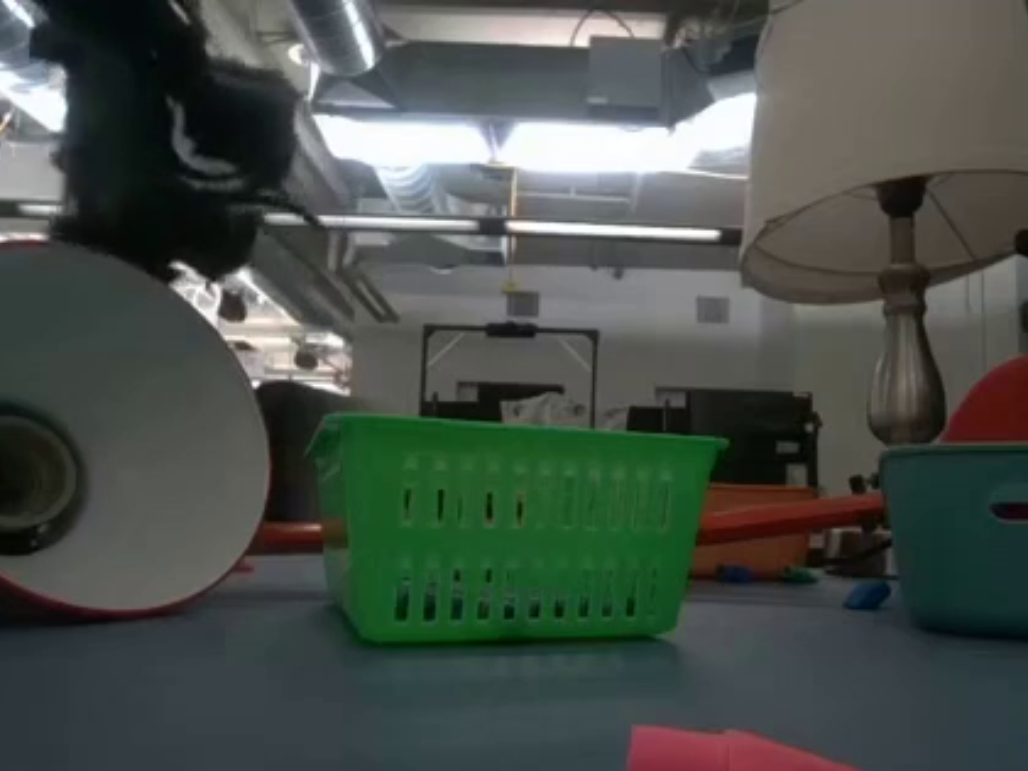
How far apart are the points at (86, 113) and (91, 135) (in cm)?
1.8
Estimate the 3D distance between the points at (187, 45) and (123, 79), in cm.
4.7
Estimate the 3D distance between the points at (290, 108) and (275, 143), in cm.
2.6
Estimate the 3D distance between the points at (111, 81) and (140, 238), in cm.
10.1
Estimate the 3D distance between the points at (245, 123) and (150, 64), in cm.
6.0
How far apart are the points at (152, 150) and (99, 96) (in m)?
0.04
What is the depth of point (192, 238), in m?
0.52
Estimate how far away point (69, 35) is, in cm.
47.4
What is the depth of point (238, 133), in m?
0.52
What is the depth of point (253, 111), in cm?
52.4
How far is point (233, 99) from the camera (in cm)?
51.8
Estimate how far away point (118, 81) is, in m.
0.48
